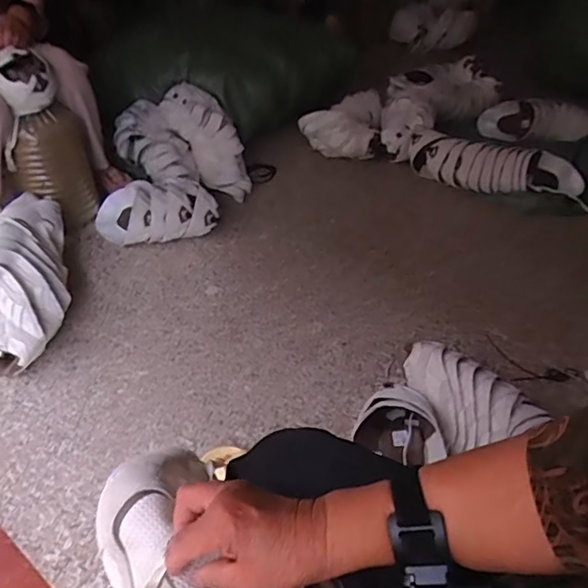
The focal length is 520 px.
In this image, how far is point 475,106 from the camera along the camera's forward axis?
1739mm

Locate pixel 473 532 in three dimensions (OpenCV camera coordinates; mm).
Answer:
(113, 150, 326)

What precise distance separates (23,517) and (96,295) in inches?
21.26

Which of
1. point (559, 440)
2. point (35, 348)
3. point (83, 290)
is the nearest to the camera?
point (559, 440)

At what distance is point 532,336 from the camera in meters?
1.153

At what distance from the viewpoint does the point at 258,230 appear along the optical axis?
1445 millimetres

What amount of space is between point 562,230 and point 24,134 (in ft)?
4.431

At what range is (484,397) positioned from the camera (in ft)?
2.810

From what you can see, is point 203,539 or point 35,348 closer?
point 203,539

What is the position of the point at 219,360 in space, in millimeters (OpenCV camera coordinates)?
(-158, 141, 1106)

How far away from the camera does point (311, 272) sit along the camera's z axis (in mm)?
1310

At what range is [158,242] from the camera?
138.2cm

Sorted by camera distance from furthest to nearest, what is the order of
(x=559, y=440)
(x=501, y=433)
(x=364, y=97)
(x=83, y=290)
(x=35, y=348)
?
(x=364, y=97), (x=83, y=290), (x=35, y=348), (x=501, y=433), (x=559, y=440)

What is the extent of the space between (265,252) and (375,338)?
0.409 m

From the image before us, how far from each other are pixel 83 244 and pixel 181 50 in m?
0.768

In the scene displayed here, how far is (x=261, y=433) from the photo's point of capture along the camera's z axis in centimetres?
97.6

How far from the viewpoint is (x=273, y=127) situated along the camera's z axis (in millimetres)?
1833

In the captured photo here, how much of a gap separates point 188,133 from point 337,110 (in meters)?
0.491

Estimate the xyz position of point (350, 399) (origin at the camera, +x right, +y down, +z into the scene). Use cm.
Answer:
(11.2, 20.8, 102.9)

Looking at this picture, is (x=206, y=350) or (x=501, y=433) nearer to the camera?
(x=501, y=433)

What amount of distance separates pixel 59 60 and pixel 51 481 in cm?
99.6

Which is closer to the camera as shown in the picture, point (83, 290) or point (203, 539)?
point (203, 539)

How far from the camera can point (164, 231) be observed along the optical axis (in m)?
1.363
